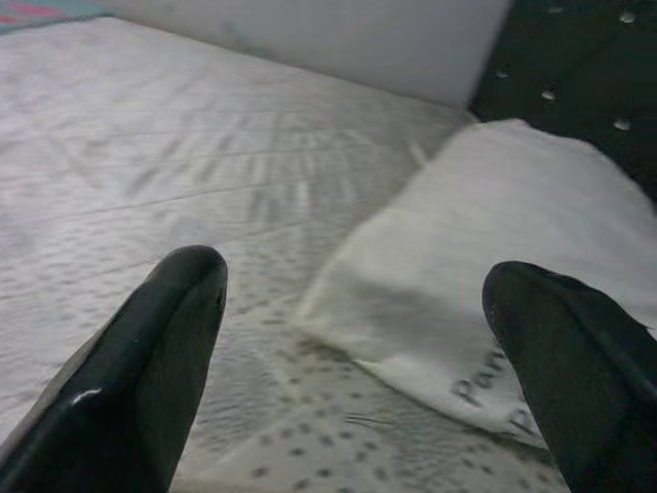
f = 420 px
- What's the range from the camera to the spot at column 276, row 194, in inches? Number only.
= 22.7
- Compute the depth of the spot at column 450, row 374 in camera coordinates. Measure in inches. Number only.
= 13.1
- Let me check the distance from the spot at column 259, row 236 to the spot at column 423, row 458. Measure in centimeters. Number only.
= 28.6
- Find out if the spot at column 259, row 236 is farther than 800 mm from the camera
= no
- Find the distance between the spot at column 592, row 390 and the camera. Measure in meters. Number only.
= 0.067
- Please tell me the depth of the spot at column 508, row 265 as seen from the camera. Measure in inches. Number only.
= 3.9
